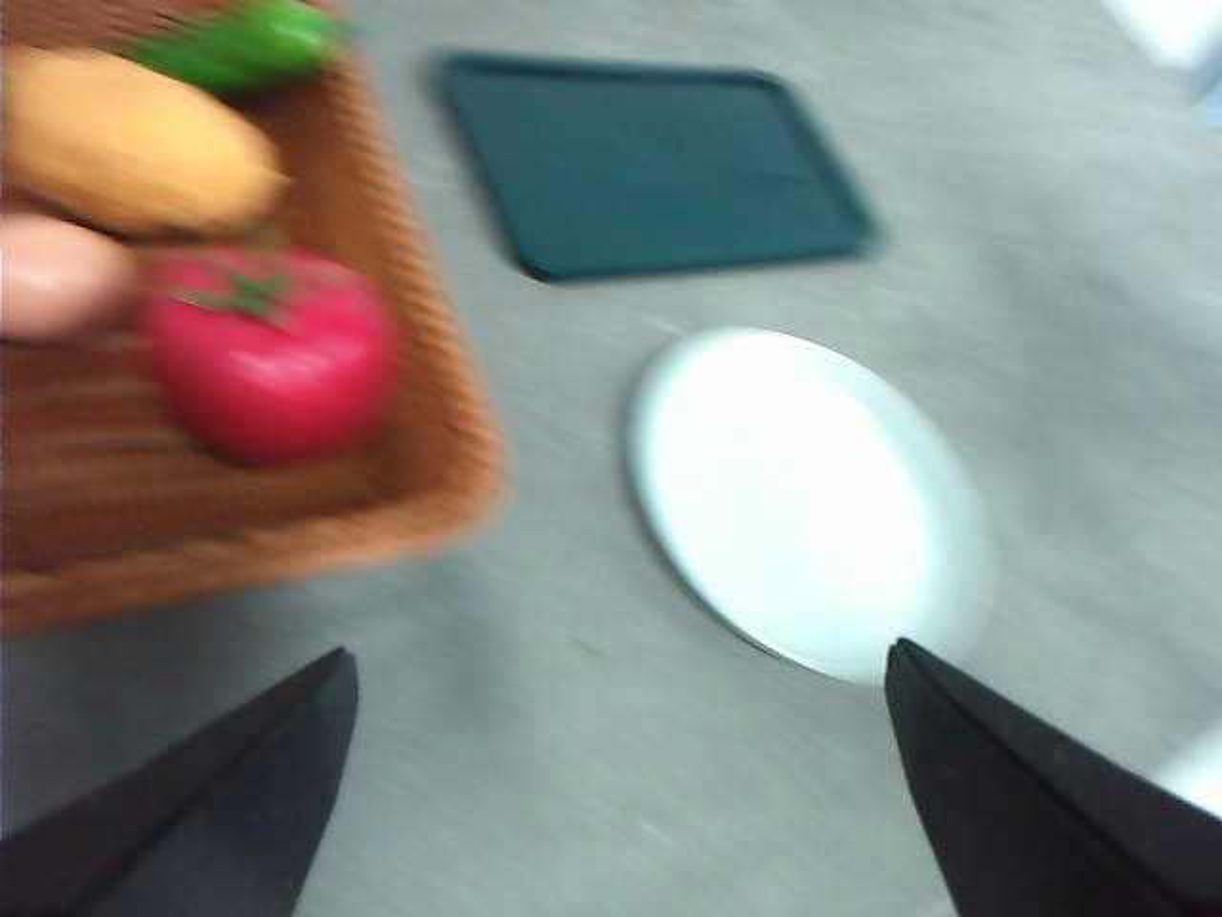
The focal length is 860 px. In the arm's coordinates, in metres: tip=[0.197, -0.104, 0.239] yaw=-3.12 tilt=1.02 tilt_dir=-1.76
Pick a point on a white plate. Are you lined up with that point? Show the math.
White plate: pixel (802, 497)
Where the gripper would land if it went straight down: (421, 912)
Offset right in the picture ≈ 0.163 m
Offset up in the picture ≈ 0.195 m
Picture right, in the arm's axes = (cos(yaw), sin(yaw)) = (cos(-3.12), sin(-3.12)) = (-1.000, -0.022)
Picture up, in the arm's axes = (-sin(yaw), cos(yaw)) = (0.022, -1.000)
Move = offset right * picture right + offset up * picture up = 0.163 * (-1.000, -0.022) + 0.195 * (0.022, -1.000) = (-0.159, -0.199) m
Target = tip + move = (0.197, -0.104) + (-0.159, -0.199) = (0.038, -0.303) m
Length of the move = sqrt((-0.159)^2 + (-0.199)^2) = 0.255 m
Lined up (within 0.02 m)? 0.255 >= 0.02, so no
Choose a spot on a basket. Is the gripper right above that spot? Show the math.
Basket: pixel (461, 449)
Where the gripper would land if it went straight down: (421, 912)
Offset right in the picture ≈ -0.014 m (measured in the arm's xy plane; from this camera angle, the point appears right of the landing spot)
Offset up in the picture ≈ 0.141 m
Picture right, in the arm's axes = (cos(yaw), sin(yaw)) = (cos(-3.12), sin(-3.12)) = (-1.000, -0.022)
Picture up, in the arm's axes = (-sin(yaw), cos(yaw)) = (0.022, -1.000)
Move = offset right * picture right + offset up * picture up = -0.014 * (-1.000, -0.022) + 0.141 * (0.022, -1.000) = (0.017, -0.141) m
Target = tip + move = (0.197, -0.104) + (0.017, -0.141) = (0.214, -0.245) m
Length of the move = sqrt(0.017^2 + (-0.141)^2) = 0.142 m
Lined up (within 0.02 m)? 0.142 >= 0.02, so no
